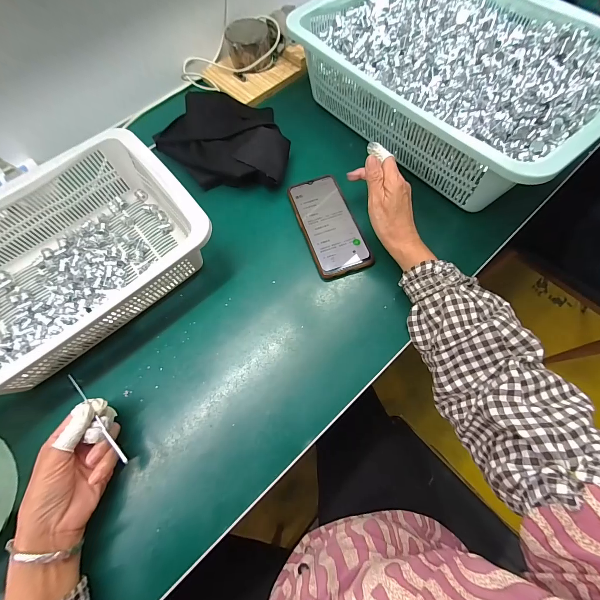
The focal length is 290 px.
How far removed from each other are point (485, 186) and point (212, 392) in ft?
1.42

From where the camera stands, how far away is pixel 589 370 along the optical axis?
1277 millimetres

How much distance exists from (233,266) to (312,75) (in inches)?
13.94

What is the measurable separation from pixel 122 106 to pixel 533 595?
87.9 centimetres

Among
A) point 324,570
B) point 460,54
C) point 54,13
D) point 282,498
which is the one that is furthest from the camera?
point 282,498

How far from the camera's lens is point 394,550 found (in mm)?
358

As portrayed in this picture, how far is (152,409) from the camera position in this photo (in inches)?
13.75

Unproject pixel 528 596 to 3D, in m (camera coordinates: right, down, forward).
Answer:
(0.155, 0.201, 0.199)

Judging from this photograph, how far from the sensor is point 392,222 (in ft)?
1.16

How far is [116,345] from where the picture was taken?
0.39m

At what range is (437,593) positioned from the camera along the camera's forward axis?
22.2 centimetres

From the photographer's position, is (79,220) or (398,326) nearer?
(398,326)

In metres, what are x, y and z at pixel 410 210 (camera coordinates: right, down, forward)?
(0.135, -0.109, 0.359)

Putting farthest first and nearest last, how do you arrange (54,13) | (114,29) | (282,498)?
(282,498)
(114,29)
(54,13)

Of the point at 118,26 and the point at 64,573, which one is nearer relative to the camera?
the point at 64,573

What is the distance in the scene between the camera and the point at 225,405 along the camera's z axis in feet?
1.14

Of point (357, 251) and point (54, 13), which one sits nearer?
point (357, 251)

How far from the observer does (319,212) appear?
0.43 meters

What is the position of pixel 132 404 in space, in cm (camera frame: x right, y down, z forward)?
(-20.0, 12.5, 35.1)

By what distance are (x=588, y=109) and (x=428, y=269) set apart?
280 millimetres

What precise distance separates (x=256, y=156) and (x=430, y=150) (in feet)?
0.79

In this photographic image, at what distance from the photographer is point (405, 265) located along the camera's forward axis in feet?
1.17

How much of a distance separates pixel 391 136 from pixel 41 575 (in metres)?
0.62
